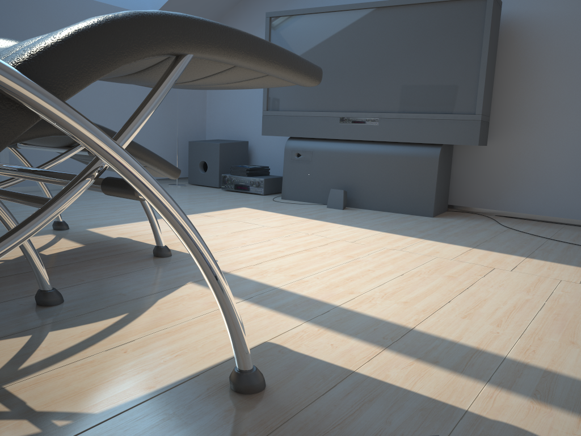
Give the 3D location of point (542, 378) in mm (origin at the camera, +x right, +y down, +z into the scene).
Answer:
(567, 361, 1135)

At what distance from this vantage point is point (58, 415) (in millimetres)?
909

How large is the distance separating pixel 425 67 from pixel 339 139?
0.80 metres

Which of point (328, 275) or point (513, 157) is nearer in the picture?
point (328, 275)

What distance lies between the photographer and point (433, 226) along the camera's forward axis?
305cm

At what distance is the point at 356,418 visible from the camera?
3.08 feet

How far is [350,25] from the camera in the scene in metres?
3.61

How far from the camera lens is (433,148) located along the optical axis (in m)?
3.40

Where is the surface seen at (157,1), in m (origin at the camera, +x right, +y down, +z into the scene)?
(-1.17, -1.91, 4.44)

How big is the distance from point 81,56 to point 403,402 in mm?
840

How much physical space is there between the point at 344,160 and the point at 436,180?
69cm

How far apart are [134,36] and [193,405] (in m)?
0.66

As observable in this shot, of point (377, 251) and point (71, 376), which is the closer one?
point (71, 376)

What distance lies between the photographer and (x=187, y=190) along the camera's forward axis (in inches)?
170

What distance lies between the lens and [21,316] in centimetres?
136

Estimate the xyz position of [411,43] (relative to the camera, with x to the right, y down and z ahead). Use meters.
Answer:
(0.82, -1.18, 3.40)

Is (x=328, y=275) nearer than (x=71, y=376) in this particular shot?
No

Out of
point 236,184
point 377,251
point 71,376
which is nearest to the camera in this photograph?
point 71,376

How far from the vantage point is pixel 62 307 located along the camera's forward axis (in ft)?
4.73

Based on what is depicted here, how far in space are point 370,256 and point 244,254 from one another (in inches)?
21.8

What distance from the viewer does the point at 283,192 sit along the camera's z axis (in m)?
4.00

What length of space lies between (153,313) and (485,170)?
2.91 m

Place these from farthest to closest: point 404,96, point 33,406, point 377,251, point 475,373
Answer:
point 404,96
point 377,251
point 475,373
point 33,406
